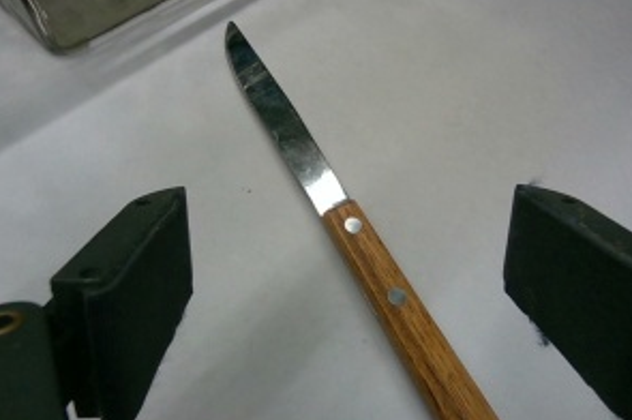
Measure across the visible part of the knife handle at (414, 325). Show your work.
Actual span ≈ 1.5 cm
Edges: (390, 342), (429, 316)
Span in pixels = √((429 − 390)² + (342 − 316)²) = 47 px
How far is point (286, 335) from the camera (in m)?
0.147
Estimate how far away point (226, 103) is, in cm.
19.1
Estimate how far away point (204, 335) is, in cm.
14.4
